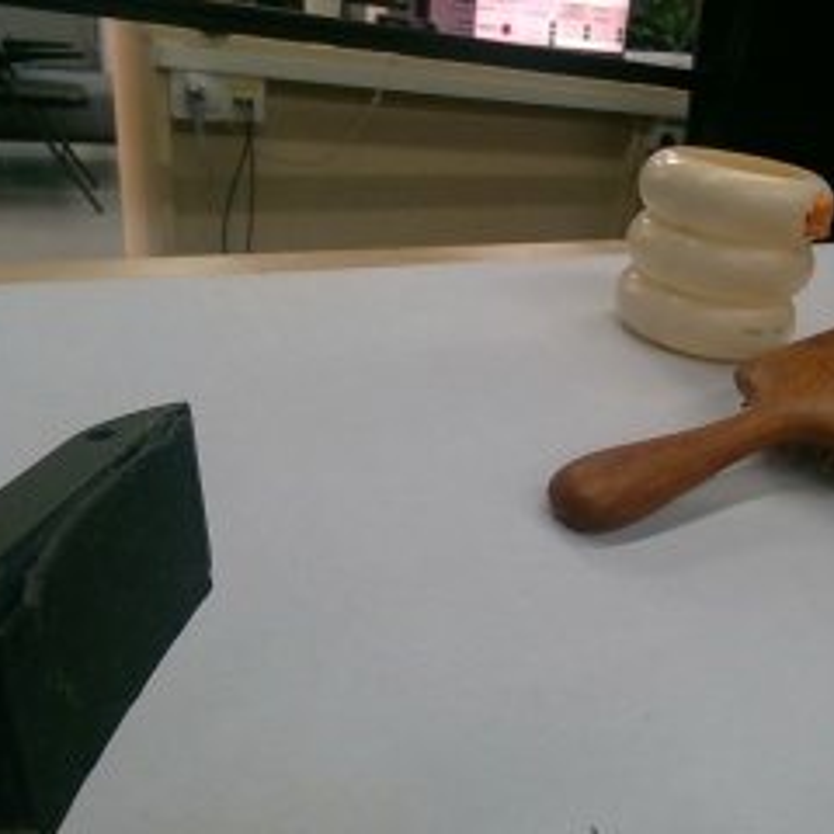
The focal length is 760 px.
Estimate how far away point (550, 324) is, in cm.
43.4
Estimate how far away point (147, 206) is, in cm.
159.2
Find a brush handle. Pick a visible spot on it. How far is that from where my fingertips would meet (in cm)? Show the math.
Where the fingertips would meet: pixel (564, 431), depth ~ 11.2 cm
Brush handle: pixel (623, 481), depth ~ 25.4 cm
Forward = object depth - fingertip depth = 25.4 - 11.2 = 14.2 cm
Right of the fingertips ~ 3.3 cm
Down from the fingertips ~ 1.9 cm
Straight-line distance = sqrt(forward**2 + right**2 + down**2) = sqrt(14.2**2 + 3.3**2 + 1.9**2) = 14.7 cm
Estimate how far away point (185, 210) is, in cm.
150.1
